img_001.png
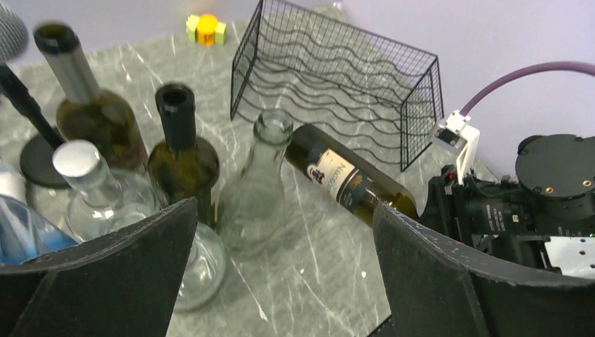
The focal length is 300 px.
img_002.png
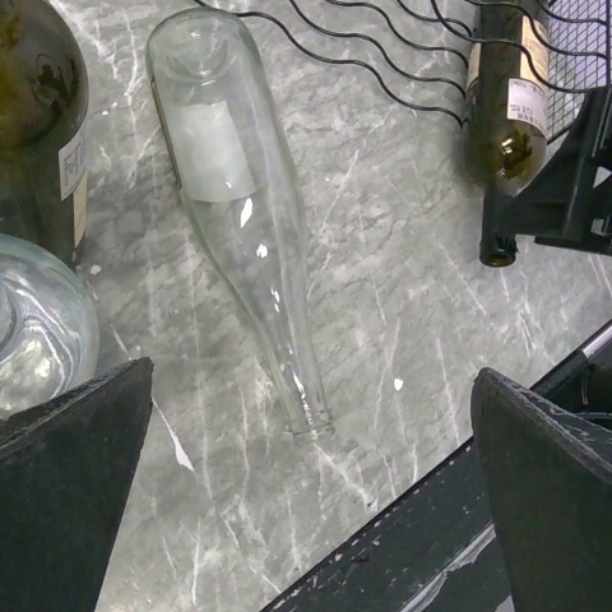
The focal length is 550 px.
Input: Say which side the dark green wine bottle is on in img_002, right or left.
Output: right
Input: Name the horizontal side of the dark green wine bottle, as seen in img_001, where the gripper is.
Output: right
